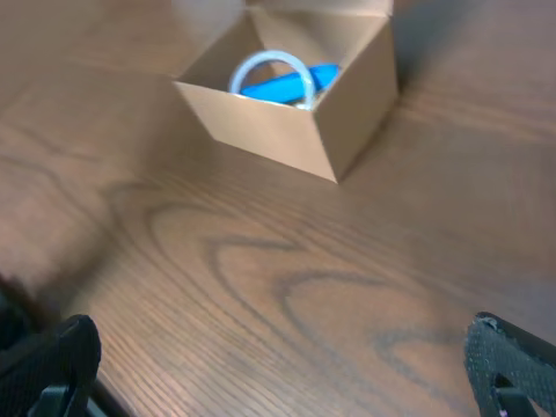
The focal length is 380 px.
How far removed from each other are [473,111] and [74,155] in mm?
557

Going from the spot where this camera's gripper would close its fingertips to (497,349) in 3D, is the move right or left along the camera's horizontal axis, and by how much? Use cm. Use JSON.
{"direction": "right", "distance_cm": 4.8}

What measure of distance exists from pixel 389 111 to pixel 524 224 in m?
0.181

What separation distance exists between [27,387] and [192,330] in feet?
0.944

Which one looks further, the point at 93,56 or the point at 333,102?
the point at 93,56

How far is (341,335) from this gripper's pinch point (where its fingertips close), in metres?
0.219

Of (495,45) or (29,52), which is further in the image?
(29,52)

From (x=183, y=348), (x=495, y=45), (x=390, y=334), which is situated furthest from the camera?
(x=495, y=45)

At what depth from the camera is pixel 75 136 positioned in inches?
24.41

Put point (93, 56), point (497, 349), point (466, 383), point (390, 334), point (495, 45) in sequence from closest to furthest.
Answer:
point (497, 349) → point (466, 383) → point (390, 334) → point (495, 45) → point (93, 56)

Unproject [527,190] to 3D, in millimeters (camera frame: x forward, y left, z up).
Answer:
(311, -208, 15)

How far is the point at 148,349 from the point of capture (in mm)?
350

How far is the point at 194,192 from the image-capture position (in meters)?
0.447

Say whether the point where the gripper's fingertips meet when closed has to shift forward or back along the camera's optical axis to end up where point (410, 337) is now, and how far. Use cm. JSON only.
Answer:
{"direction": "forward", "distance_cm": 18.5}

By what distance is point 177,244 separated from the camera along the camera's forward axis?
1.344 ft

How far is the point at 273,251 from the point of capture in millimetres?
362

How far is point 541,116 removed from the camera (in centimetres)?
34.4

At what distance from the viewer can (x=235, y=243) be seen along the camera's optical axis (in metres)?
0.384

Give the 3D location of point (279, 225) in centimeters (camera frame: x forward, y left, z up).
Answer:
(37.8, -0.2, -1.7)

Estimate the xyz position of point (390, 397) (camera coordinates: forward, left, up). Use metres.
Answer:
(0.262, -0.079, -0.133)

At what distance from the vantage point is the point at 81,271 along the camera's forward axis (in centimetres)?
43.8

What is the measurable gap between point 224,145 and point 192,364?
0.262 m

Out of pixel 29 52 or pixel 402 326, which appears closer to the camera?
pixel 402 326

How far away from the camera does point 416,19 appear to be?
486 mm

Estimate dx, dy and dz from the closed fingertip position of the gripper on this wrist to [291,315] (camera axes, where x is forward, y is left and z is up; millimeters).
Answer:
(226, -11, -57)

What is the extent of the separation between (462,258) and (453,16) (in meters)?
0.333

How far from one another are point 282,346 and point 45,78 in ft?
2.681
